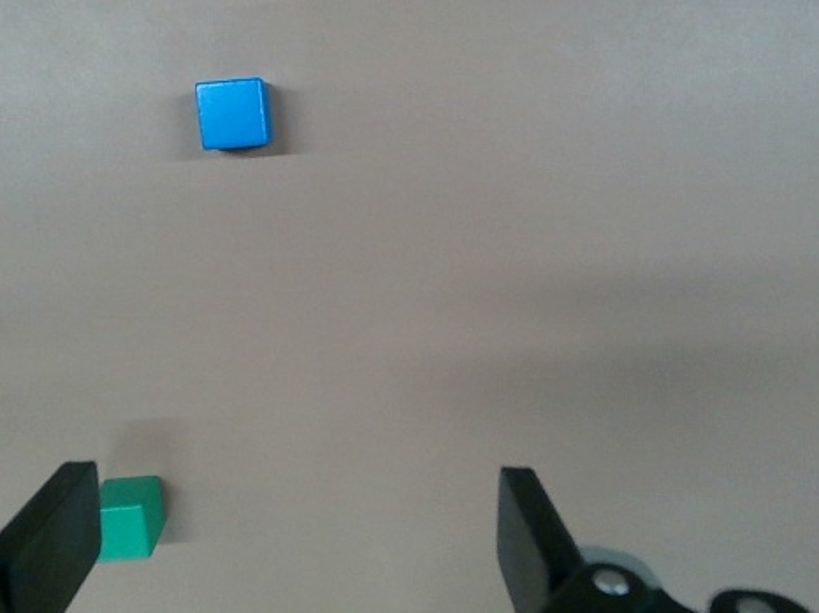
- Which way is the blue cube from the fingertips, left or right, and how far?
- Maybe 7.4 cm to the left.
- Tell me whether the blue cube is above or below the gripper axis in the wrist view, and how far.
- Around 10.8 cm up, I think.
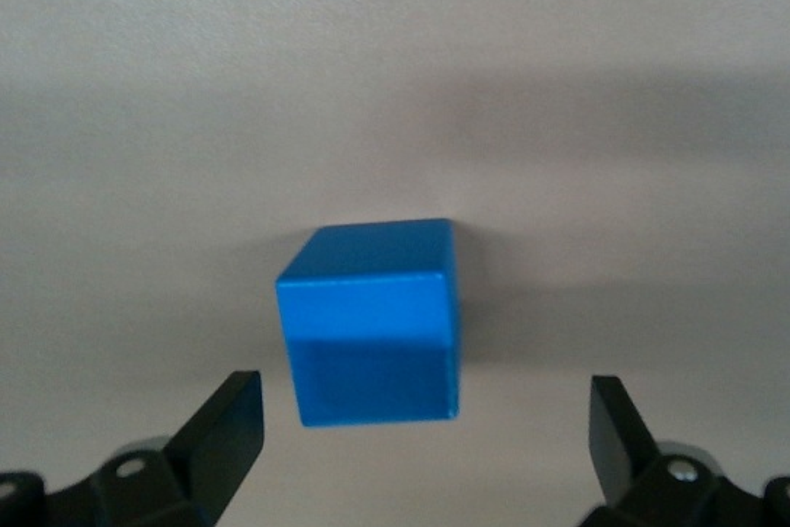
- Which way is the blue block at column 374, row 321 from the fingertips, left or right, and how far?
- Maybe 1.6 cm to the left.
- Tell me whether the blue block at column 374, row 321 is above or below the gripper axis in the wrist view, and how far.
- Around 2.0 cm up, I think.
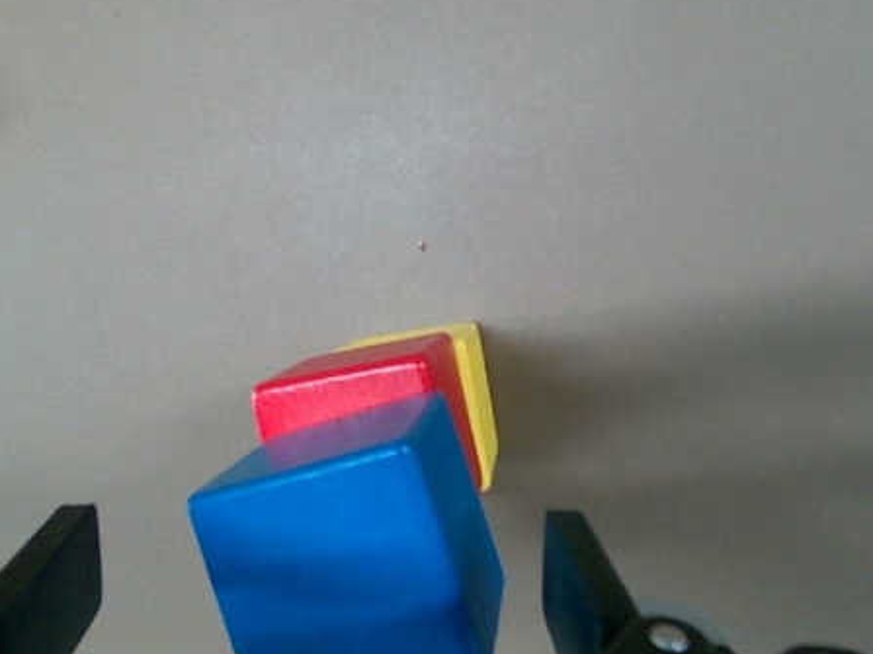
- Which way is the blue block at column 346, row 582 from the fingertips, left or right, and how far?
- Maybe 0.4 cm to the right.
